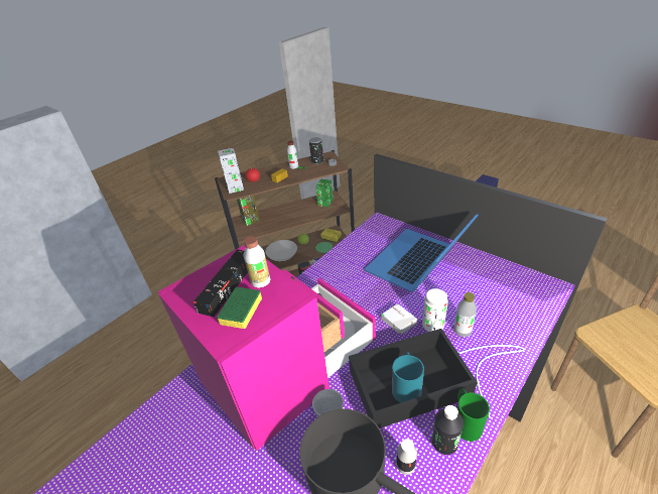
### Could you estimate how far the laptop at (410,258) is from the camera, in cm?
Around 161.4 cm.

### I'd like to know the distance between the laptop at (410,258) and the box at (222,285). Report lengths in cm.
I'd say 86.2 cm.

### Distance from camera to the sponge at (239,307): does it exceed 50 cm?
Yes.

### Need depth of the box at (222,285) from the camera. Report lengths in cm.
96.7 cm, roughly.

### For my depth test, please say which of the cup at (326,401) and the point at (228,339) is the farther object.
Farther: the cup at (326,401)

